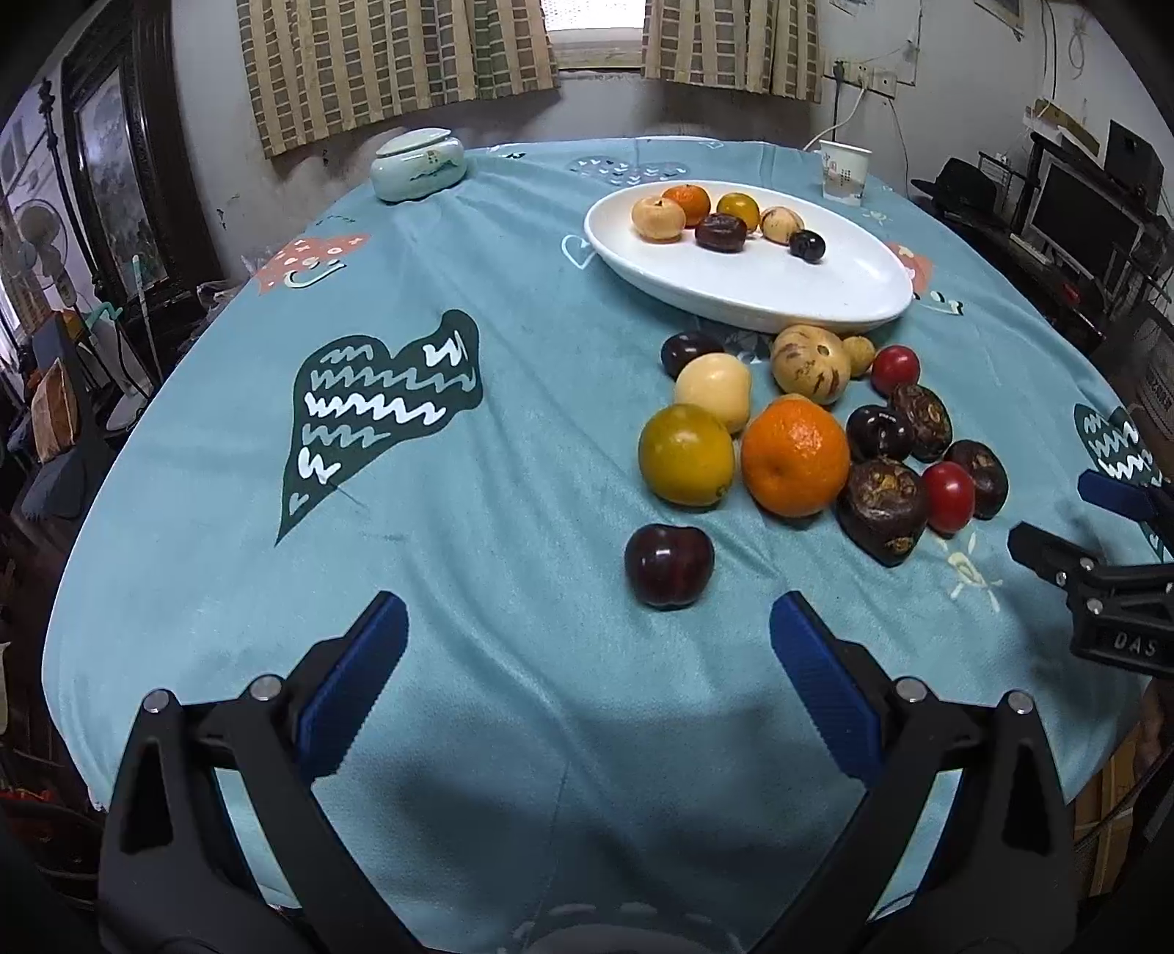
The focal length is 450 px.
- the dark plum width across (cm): 3
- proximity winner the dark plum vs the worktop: dark plum
